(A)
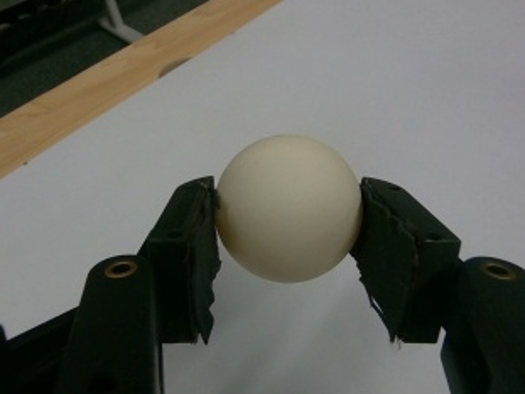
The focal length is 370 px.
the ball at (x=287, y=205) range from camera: 7.2 centimetres.
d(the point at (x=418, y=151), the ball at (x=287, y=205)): 18.2 centimetres.
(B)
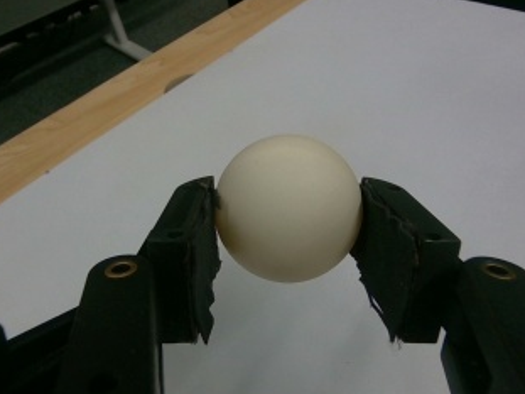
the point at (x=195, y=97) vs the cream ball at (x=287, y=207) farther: The point at (x=195, y=97).
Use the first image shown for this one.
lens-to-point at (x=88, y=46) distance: 155.3 centimetres.
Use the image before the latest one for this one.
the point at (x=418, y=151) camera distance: 22.7 centimetres.
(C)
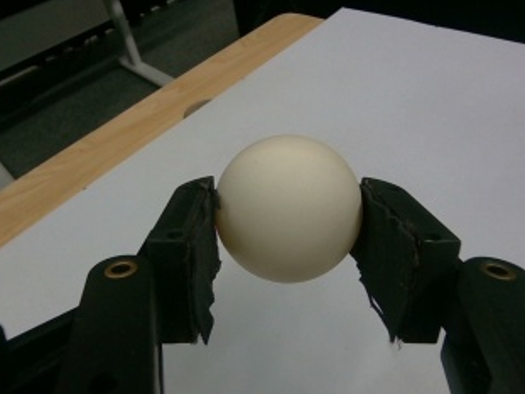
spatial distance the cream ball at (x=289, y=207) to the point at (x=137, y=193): 24.7 centimetres.
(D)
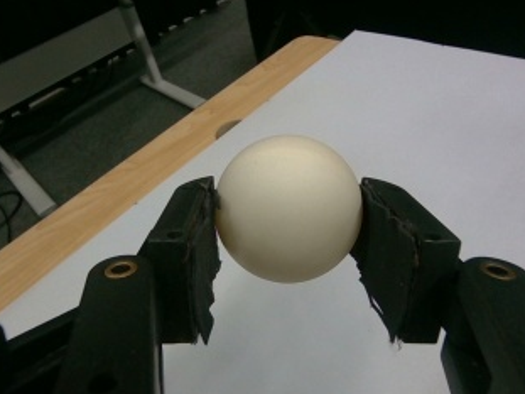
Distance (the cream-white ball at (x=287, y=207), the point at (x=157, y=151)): 39.5 centimetres.
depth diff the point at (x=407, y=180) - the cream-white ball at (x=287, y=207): 24.7 centimetres.
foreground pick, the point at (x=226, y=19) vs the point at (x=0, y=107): The point at (x=0, y=107).
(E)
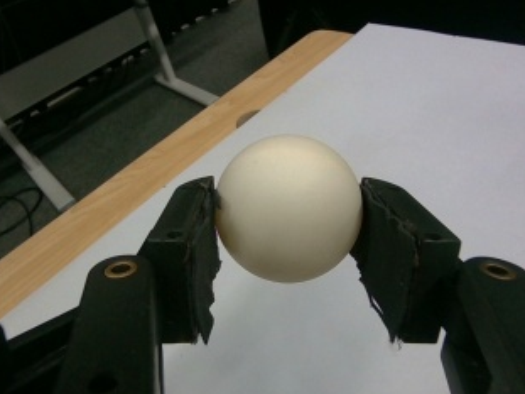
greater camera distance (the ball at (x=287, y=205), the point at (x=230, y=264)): The point at (x=230, y=264).
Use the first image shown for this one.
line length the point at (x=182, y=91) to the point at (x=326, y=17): 15.4 centimetres.
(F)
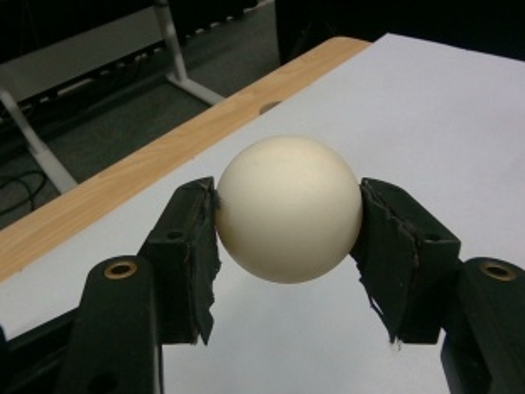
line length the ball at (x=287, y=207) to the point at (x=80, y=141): 178.3 centimetres.
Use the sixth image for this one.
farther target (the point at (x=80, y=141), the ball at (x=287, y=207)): The point at (x=80, y=141).
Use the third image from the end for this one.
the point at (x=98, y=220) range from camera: 38.1 centimetres.
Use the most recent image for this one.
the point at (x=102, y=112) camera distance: 179.0 centimetres.
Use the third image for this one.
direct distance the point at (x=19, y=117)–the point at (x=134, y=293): 186.8 centimetres.
